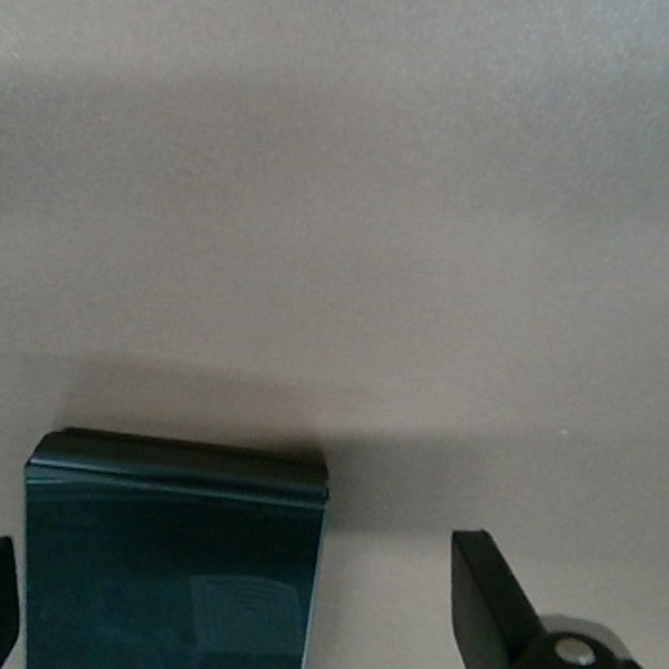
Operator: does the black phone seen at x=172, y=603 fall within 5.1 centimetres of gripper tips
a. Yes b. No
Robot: a
